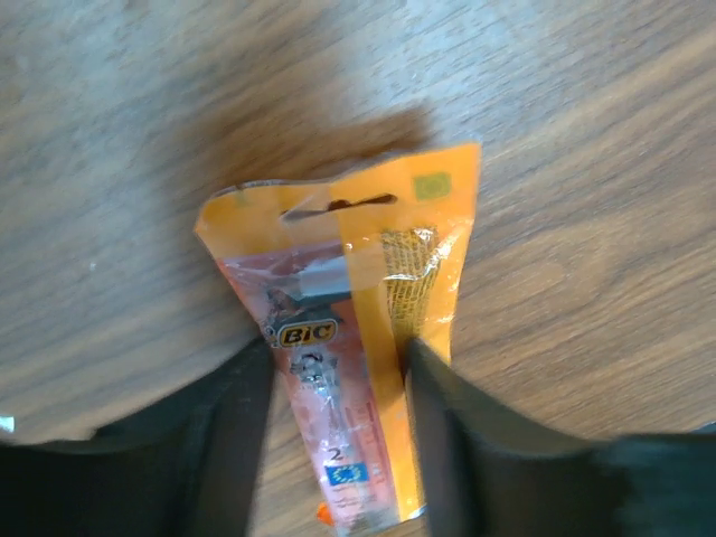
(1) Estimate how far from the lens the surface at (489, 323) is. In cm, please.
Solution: 16.8 centimetres.
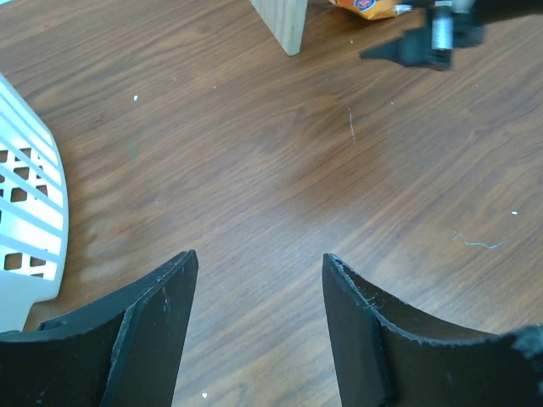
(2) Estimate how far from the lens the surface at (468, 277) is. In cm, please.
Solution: 31.9 centimetres.
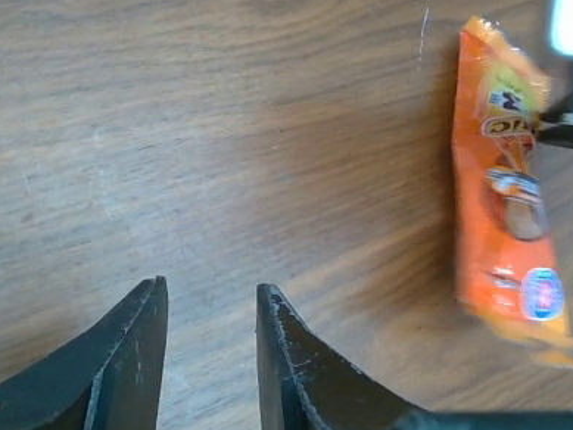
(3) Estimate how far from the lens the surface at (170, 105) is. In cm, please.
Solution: 23.8 centimetres.
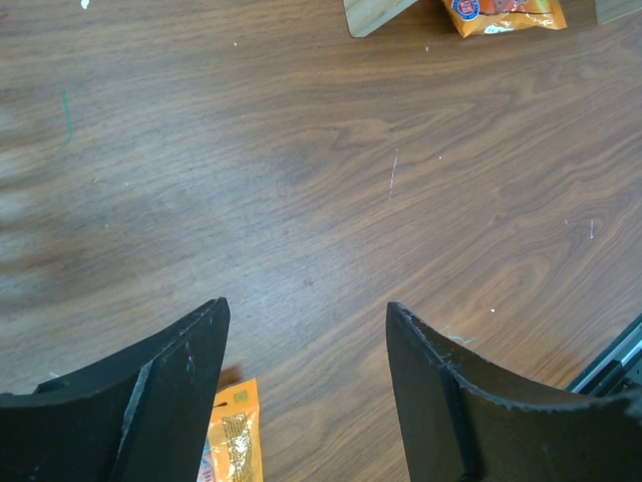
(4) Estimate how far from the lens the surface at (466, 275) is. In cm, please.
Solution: 39.4 centimetres.
